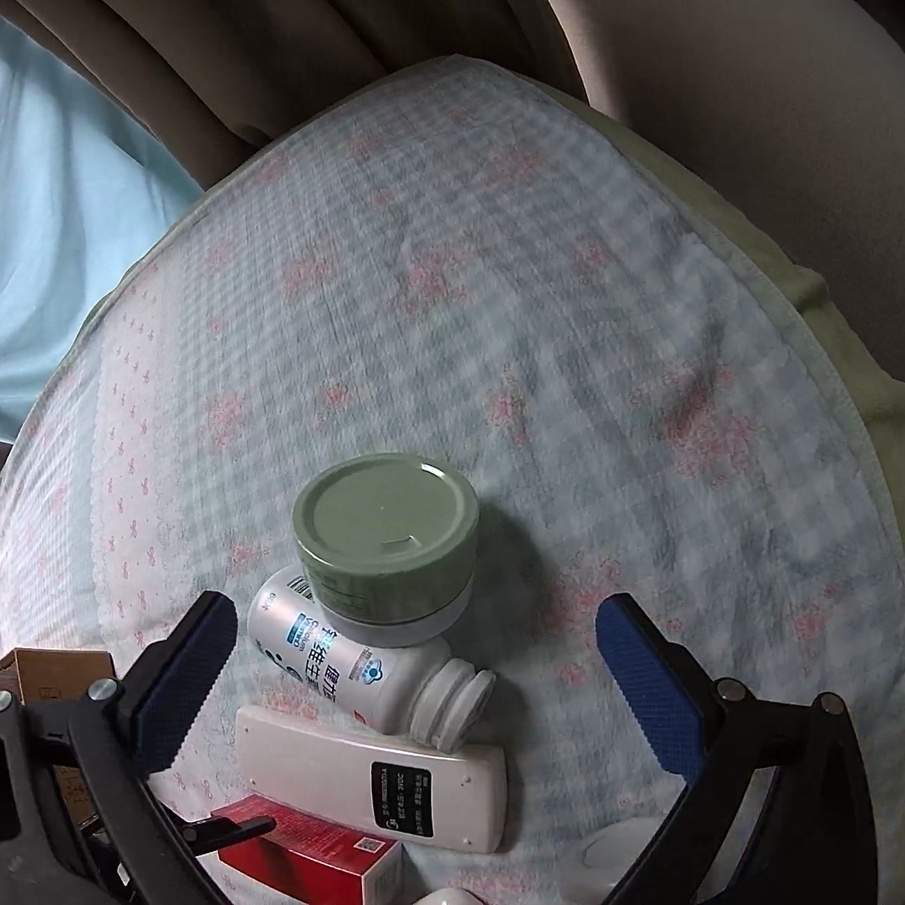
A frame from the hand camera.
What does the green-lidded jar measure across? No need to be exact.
6 centimeters.
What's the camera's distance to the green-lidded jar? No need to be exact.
14 centimeters.
